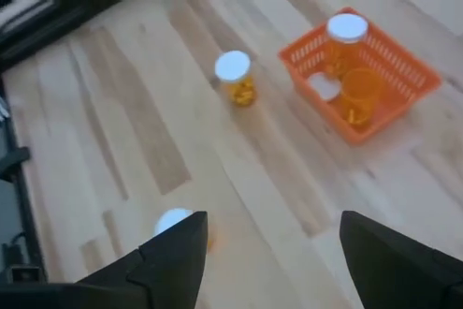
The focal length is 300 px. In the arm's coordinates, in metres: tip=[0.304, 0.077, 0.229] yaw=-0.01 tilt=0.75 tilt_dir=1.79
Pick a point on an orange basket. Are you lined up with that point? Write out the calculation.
Orange basket: pixel (412, 80)
Where the gripper would land if it went straight down: (303, 264)
Error right in the image ≈ 0.138 m
Error up in the image ≈ 0.197 m
Image right, in the arm's axes = (cos(yaw), sin(yaw)) = (cos(-0.01), sin(-0.01)) = (1.000, -0.010)
Image up, in the arm's axes = (-sin(yaw), cos(yaw)) = (0.010, 1.000)
Move = error right × image right + error up × image up = 0.138 × (1.000, -0.010) + 0.197 × (0.010, 1.000) = (0.140, 0.196) m
Goal = tip + move = (0.304, 0.077) + (0.140, 0.196) = (0.444, 0.273) m
Length of the move = √(0.140² + 0.196²) = 0.241 m
Lined up (within 0.02 m)? 0.241 ≥ 0.02, so no
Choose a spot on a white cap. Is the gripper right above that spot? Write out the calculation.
White cap: pixel (348, 24)
Where the gripper would land if it went straight down: (303, 264)
Error right in the image ≈ 0.071 m
Error up in the image ≈ 0.260 m
Image right, in the arm's axes = (cos(yaw), sin(yaw)) = (cos(-0.01), sin(-0.01)) = (1.000, -0.010)
Image up, in the arm's axes = (-sin(yaw), cos(yaw)) = (0.010, 1.000)
Move = error right × image right + error up × image up = 0.071 × (1.000, -0.010) + 0.260 × (0.010, 1.000) = (0.074, 0.259) m
Goal = tip + move = (0.304, 0.077) + (0.074, 0.259) = (0.378, 0.336) m
Length of the move = √(0.074² + 0.259²) = 0.269 m
Lined up (within 0.02 m)? 0.269 ≥ 0.02, so no
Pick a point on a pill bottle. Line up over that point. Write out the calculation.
Pill bottle: pixel (233, 62)
Where the gripper would land if it went straight down: (303, 264)
Error right in the image ≈ -0.066 m
Error up in the image ≈ 0.235 m
Image right, in the arm's axes = (cos(yaw), sin(yaw)) = (cos(-0.01), sin(-0.01)) = (1.000, -0.010)
Image up, in the arm's axes = (-sin(yaw), cos(yaw)) = (0.010, 1.000)
Move = error right × image right + error up × image up = -0.066 × (1.000, -0.010) + 0.235 × (0.010, 1.000) = (-0.064, 0.236) m
Goal = tip + move = (0.304, 0.077) + (-0.064, 0.236) = (0.240, 0.313) m
Length of the move = √((-0.064)² + 0.236²) = 0.245 m
Lined up to begin with (within 0.02 m)? 0.245 ≥ 0.02, so no
